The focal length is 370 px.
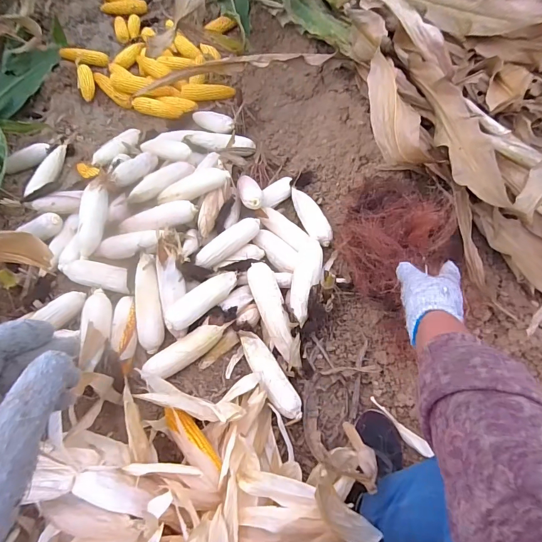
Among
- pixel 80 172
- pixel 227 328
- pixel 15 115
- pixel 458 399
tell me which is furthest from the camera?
pixel 15 115

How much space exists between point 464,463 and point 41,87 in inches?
64.30

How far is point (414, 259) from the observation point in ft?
2.466

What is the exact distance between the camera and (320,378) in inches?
30.74

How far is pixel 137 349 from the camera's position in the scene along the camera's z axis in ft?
2.699

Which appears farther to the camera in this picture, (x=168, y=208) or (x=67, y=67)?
(x=67, y=67)

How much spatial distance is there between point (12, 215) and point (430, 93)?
1.167m

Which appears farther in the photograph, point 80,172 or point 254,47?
point 254,47

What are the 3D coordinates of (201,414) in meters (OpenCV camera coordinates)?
(-0.135, 0.277, 0.707)

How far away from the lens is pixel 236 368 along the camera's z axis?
0.826 metres

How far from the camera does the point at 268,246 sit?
0.936 metres

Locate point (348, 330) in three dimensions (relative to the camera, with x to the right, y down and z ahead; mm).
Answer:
(176, 135, 835)

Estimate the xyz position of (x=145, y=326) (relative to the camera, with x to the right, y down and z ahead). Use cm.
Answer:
(-27.9, 12.4, 81.9)

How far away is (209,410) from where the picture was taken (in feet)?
2.345

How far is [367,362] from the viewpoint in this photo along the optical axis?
2.584ft

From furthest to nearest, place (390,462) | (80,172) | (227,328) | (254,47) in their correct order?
(254,47)
(80,172)
(227,328)
(390,462)

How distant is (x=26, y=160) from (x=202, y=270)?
0.735 meters

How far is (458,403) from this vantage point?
316 mm

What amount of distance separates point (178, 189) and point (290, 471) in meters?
0.690

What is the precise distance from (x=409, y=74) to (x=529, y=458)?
0.937 metres

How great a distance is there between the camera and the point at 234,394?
711 mm

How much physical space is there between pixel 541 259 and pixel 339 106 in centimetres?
67.9

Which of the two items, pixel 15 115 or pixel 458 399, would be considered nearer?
pixel 458 399
